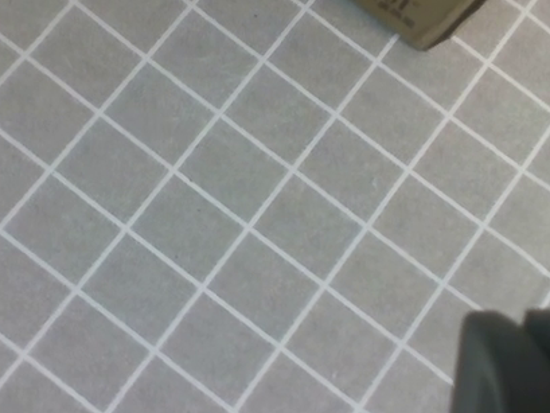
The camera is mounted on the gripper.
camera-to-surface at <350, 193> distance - 42.7cm
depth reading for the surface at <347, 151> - 43.2cm
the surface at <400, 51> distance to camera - 45.3cm
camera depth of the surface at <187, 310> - 39.5cm
